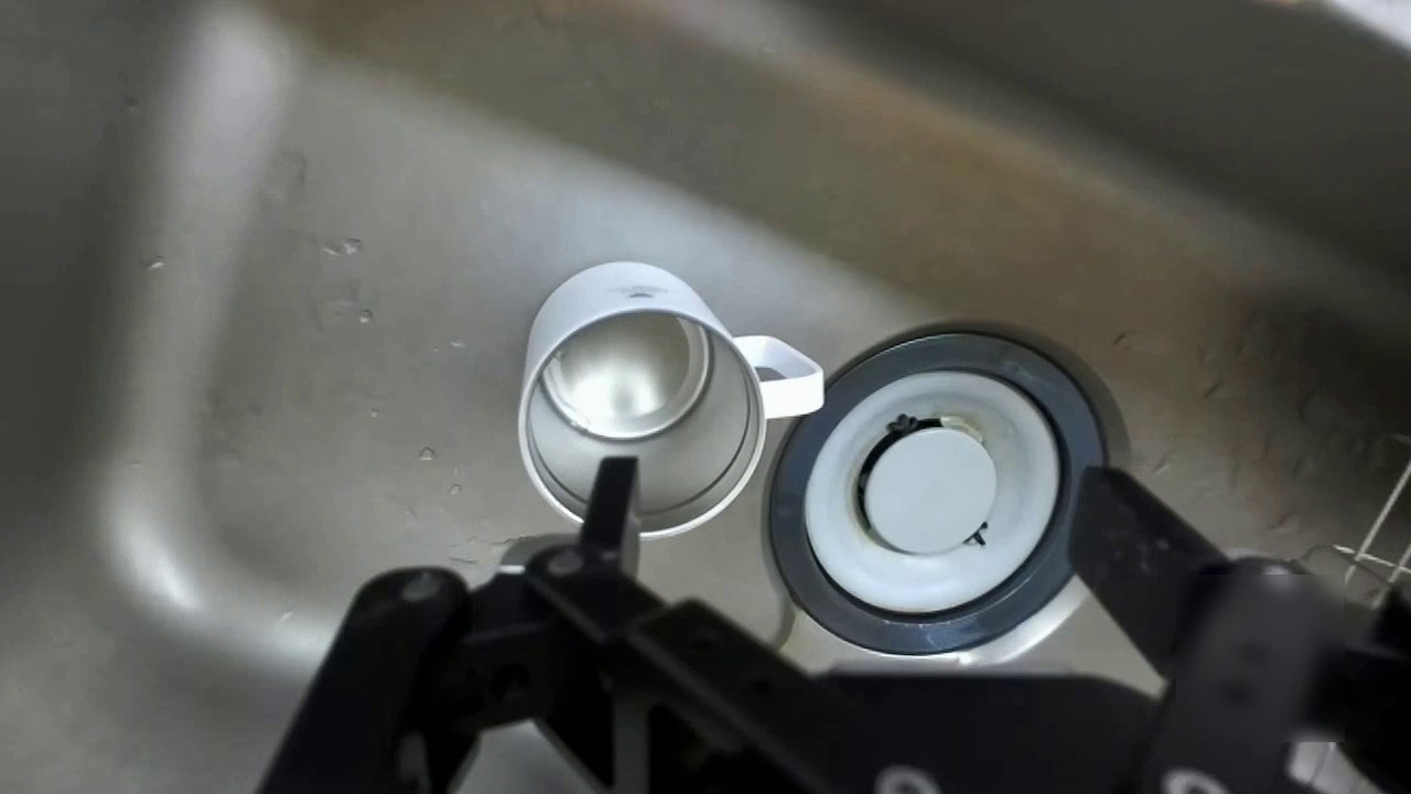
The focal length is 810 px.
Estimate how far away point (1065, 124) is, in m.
0.357
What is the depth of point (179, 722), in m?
0.323
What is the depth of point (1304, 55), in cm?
35.8
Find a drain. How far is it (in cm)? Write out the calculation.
Pixel: (932, 491)
Endpoints: (883, 651), (978, 333)
Span in the image = √((978 - 883)² + (651 - 333)²) = 332 px
True span ≈ 18.5 cm
Depth = focal length · true span / span in the image = 810 · 18.5 / 332 = 45.1 cm
